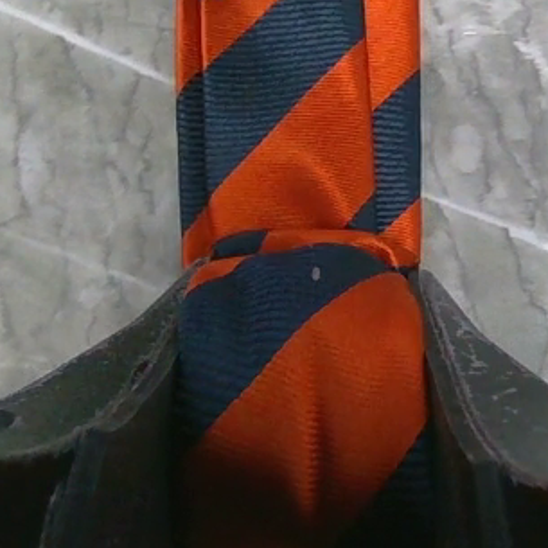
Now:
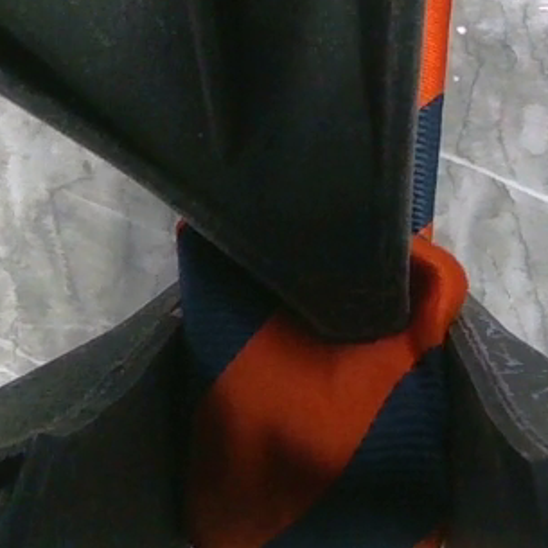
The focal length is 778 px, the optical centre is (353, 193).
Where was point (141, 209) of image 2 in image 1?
[77, 243]
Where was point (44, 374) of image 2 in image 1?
on the gripper
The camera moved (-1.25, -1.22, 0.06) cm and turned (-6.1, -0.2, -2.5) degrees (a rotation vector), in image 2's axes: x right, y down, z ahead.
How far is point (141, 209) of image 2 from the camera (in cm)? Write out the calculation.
Match in image 1: (77, 243)
Lens distortion: small
Without the rotation = (77, 243) rotated by (6.1, 0.2, 2.5) degrees = (80, 148)
Disparity in x = 80 - 141 = -61 px
Pixels from centre = 80 - 353 = -273 px
Depth = (focal length * move right - pixels from centre * move ahead) / disparity = (778 * (-1.25) - (-273) * 0.06) / (-61) = (-972.5 - (-16.38)) / (-61) = -956.12 / (-61) = 15.7 cm
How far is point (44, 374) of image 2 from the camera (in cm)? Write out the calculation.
Match in image 1: it moves with the camera, so can't triangulate
Depth ~ 9.1 cm
